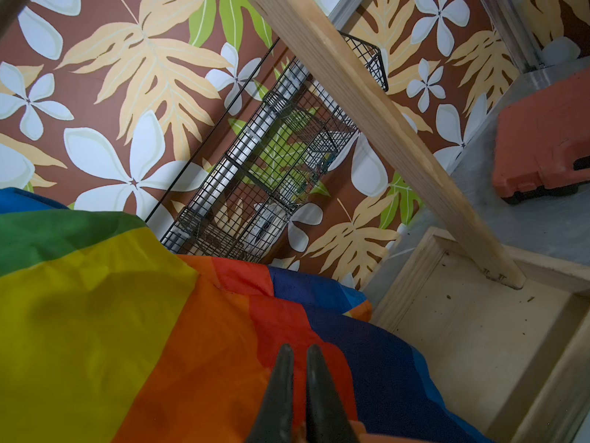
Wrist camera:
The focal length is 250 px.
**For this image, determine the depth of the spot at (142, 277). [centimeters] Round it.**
17 cm

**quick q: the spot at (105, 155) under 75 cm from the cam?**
yes

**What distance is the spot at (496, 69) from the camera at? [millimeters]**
566 mm

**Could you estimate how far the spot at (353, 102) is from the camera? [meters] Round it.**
0.23 m

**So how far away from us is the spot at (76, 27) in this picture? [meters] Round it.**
0.37 m

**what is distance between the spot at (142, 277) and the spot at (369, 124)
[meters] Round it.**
0.23 m

